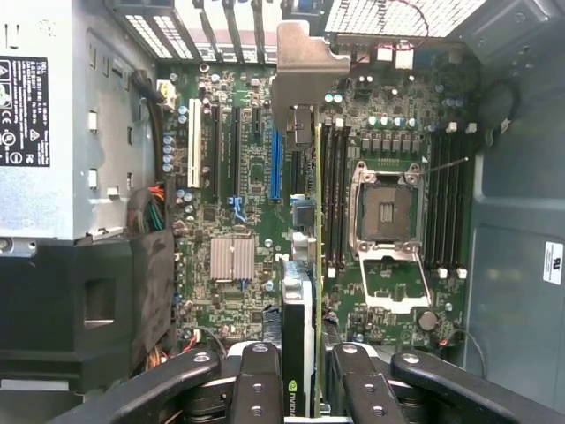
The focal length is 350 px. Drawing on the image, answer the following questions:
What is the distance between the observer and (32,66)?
20.3 cm

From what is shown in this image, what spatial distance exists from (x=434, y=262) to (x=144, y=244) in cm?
28.3

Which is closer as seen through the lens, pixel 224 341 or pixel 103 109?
pixel 103 109

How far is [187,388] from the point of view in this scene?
0.091m

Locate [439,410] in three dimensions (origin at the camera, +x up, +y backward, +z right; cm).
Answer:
(-5.3, -9.3, 4.3)

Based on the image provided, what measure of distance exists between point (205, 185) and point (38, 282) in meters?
0.176

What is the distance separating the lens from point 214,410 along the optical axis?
9.5cm

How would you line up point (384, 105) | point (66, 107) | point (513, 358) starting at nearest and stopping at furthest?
point (66, 107)
point (513, 358)
point (384, 105)

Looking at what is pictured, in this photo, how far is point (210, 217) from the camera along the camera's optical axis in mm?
355

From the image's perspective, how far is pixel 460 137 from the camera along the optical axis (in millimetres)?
353

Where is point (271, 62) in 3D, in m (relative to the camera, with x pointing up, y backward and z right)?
(0.152, -0.343, -0.010)

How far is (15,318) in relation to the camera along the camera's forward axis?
0.210 meters

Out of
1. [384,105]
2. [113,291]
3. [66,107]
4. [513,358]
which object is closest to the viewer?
[66,107]

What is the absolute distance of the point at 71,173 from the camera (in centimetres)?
20.9

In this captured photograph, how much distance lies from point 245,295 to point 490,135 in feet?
0.960

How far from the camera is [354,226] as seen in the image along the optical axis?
0.360m

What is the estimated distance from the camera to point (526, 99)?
0.290 metres

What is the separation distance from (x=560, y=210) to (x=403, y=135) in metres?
0.151

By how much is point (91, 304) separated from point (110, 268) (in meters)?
0.025

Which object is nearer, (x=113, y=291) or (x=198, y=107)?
(x=113, y=291)

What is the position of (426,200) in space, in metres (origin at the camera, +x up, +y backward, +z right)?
(0.016, -0.361, 0.151)

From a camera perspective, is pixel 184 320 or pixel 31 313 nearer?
pixel 31 313

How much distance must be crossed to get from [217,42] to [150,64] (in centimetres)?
7.5
